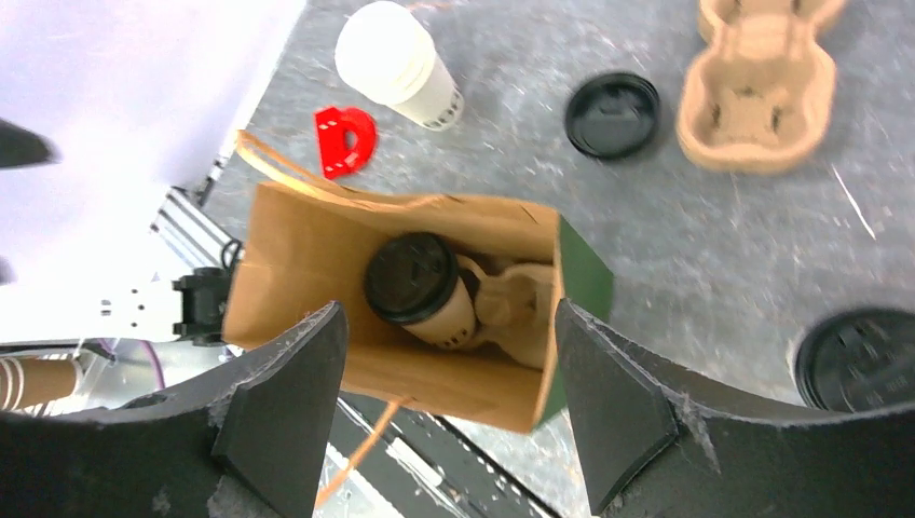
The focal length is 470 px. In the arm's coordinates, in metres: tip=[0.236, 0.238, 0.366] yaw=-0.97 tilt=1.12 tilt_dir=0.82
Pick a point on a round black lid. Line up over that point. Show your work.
Round black lid: pixel (614, 105)
Where the gripper would land: (597, 335)
Offset right in the image ≈ 0.032 m
Offset up in the image ≈ 0.233 m
Image right, in the arm's axes = (cos(yaw), sin(yaw)) = (cos(-0.97), sin(-0.97)) = (0.565, -0.825)
Image up, in the arm's axes = (-sin(yaw), cos(yaw)) = (0.825, 0.565)
Move = offset right * image right + offset up * image up = 0.032 * (0.565, -0.825) + 0.233 * (0.825, 0.565) = (0.210, 0.105) m
Goal = tip + move = (0.236, 0.238) + (0.210, 0.105) = (0.446, 0.343) m
Distance to move = sqrt(0.210^2 + 0.105^2) = 0.235 m
Lined up already (within 0.02 m)? 0.235 >= 0.02, so no
